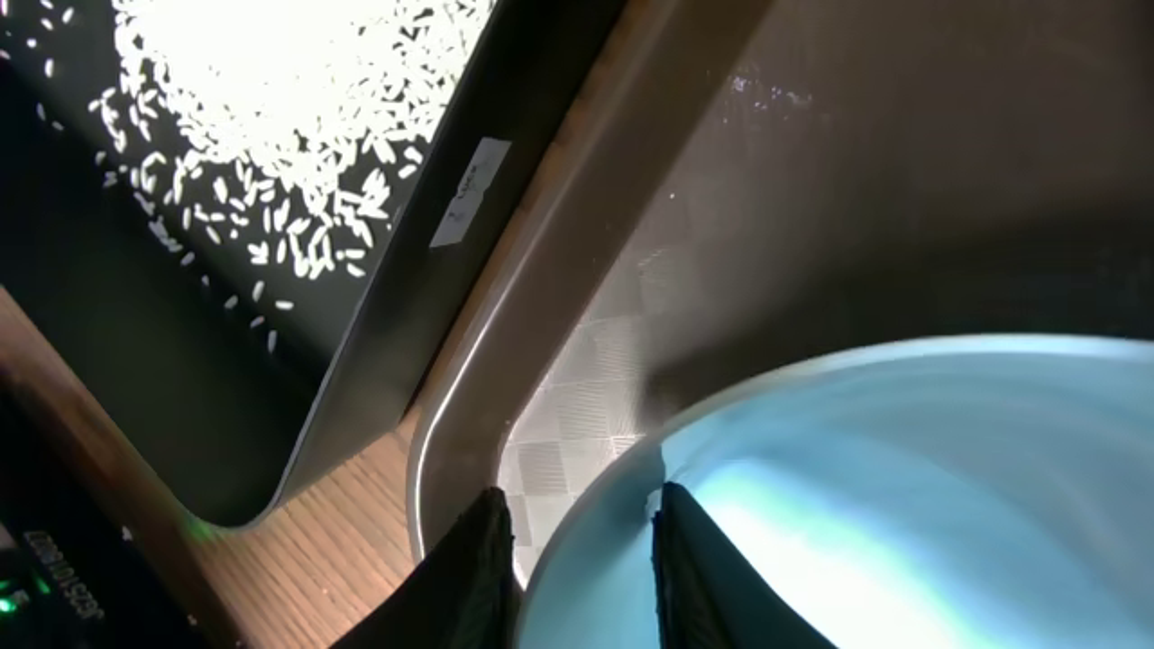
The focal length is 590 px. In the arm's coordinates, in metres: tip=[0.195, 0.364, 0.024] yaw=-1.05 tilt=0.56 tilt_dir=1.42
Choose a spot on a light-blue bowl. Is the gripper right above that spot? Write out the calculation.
Light-blue bowl: pixel (866, 487)
Spot straight below the gripper: (570, 536)
Error right in the picture: about 0.044 m
Error up in the picture: about 0.006 m
Picture right, in the arm's axes = (cos(yaw), sin(yaw)) = (cos(-1.05), sin(-1.05)) = (0.498, -0.867)
Picture up, in the arm's axes = (-sin(yaw), cos(yaw)) = (0.867, 0.498)
Move = error right * picture right + error up * picture up = 0.044 * (0.498, -0.867) + 0.006 * (0.867, 0.498) = (0.027, -0.035) m
Target = tip + move = (0.195, 0.364) + (0.027, -0.035) = (0.222, 0.329) m
Length of the move = sqrt(0.027^2 + (-0.035)^2) = 0.044 m
Lined up (within 0.02 m)? 0.044 >= 0.02, so no
